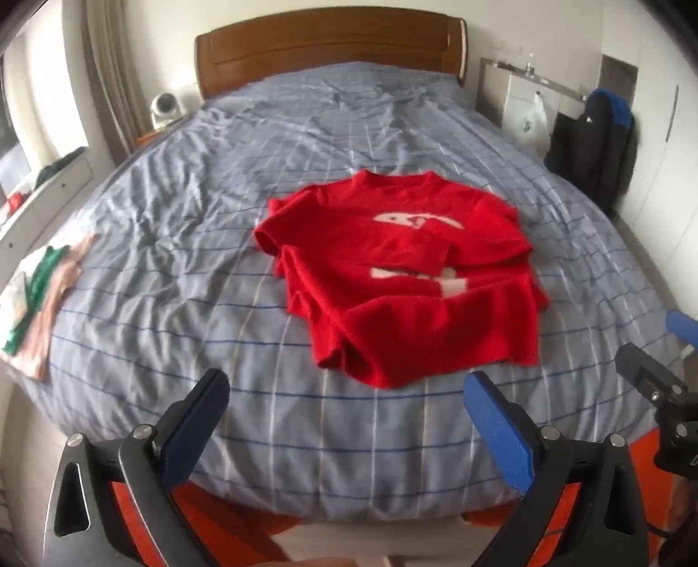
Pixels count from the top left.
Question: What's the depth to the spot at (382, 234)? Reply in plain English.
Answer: The spot at (382, 234) sits about 37.4 centimeters away.

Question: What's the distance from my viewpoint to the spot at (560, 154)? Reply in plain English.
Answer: That's 134.3 centimeters.

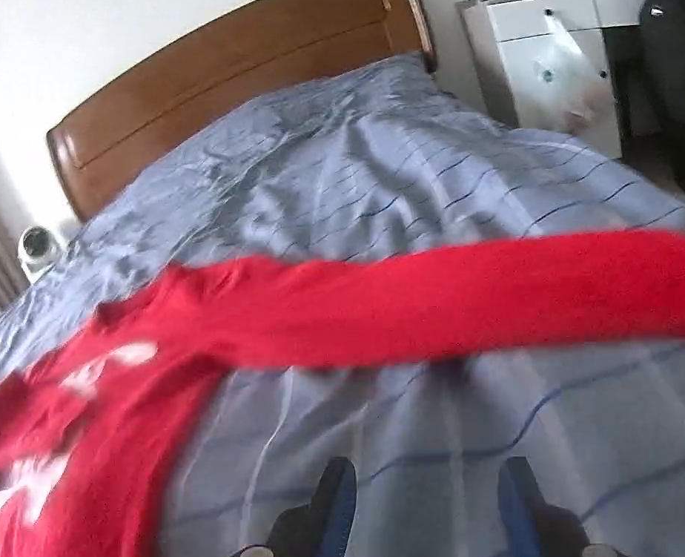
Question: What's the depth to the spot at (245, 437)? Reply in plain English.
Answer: The spot at (245, 437) sits about 23.0 centimeters away.

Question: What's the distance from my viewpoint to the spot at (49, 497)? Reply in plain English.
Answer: That's 24.6 centimeters.

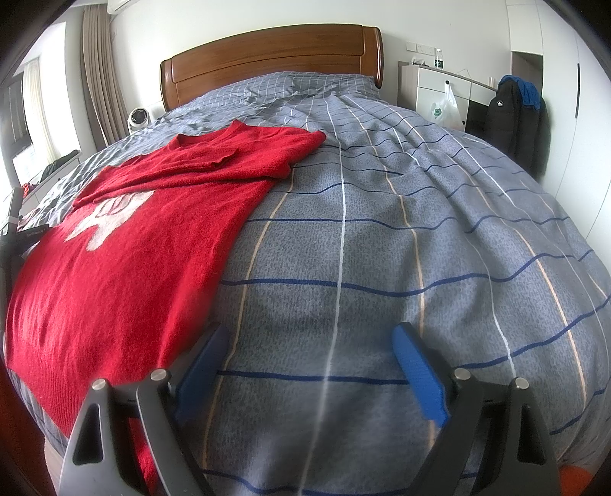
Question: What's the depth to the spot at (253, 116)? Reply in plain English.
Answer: The spot at (253, 116) sits about 45.8 centimeters away.

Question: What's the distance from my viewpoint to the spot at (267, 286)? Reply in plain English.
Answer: That's 10.9 centimeters.

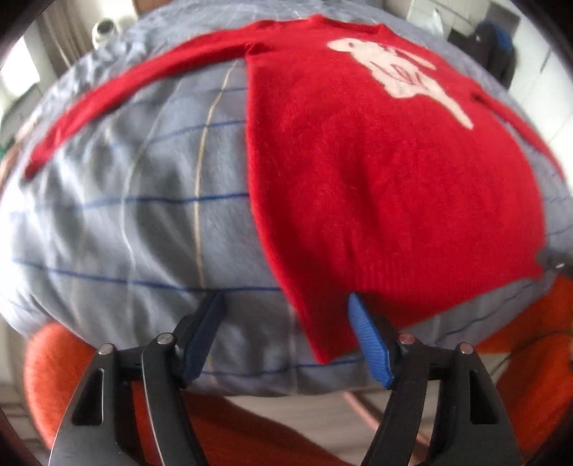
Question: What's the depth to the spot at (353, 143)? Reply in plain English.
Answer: The spot at (353, 143) sits about 12.2 centimeters away.

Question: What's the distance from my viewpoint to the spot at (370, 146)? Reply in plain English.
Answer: That's 12.2 centimeters.

